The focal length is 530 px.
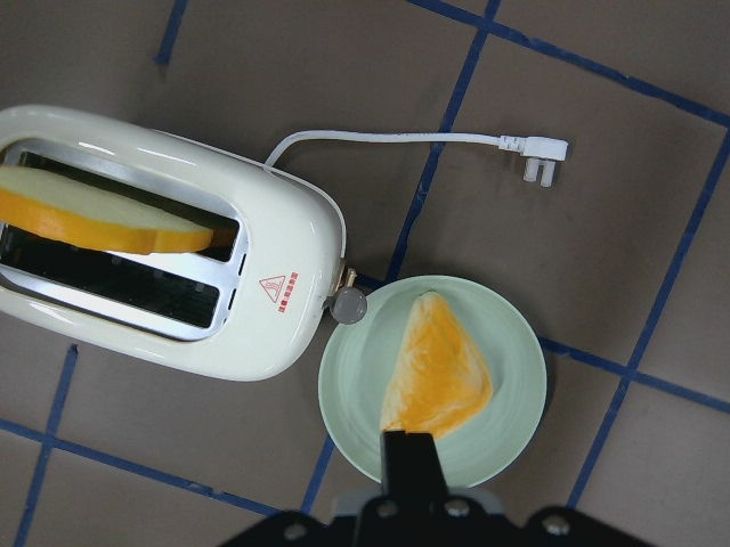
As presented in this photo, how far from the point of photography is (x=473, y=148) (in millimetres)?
452

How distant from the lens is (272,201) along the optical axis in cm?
30.1

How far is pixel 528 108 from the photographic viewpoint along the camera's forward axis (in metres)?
0.448

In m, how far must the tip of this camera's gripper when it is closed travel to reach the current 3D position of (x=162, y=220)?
0.196

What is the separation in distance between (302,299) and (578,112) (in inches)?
11.78

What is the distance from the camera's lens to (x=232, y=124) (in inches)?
17.64

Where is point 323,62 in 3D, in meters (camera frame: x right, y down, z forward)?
(-0.037, -0.176, 0.442)

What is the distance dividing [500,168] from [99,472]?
0.454 m

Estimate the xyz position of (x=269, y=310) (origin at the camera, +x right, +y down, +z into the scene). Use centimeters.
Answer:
(-5.7, 2.1, 30.8)

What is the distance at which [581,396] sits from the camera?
484 mm

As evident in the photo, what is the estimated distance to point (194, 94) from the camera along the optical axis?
44.5 centimetres

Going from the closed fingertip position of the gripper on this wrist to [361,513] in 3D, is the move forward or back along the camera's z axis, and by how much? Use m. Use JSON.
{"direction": "back", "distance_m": 0.047}

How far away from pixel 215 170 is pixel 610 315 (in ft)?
1.190

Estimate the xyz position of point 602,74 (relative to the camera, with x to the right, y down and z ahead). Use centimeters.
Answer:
(19.8, -16.7, 44.5)

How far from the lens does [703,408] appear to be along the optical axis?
0.486 m

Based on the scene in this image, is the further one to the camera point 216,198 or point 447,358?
point 447,358

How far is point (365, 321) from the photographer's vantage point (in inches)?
18.13

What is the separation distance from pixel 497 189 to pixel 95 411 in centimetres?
41.1

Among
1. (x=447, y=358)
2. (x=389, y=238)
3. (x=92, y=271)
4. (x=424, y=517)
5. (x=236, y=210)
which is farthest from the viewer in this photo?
(x=389, y=238)

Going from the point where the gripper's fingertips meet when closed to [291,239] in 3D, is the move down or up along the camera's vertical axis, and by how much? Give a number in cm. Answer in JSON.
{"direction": "up", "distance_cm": 7.7}

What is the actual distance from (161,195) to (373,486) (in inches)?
12.90

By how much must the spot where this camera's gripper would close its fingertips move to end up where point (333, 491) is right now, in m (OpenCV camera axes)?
(-0.043, 0.146, 0.334)

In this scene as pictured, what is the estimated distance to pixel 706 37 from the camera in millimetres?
442

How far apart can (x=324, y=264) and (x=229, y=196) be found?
0.216 feet

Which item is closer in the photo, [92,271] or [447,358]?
[92,271]

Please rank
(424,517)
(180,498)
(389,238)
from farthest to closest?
(180,498) > (389,238) > (424,517)
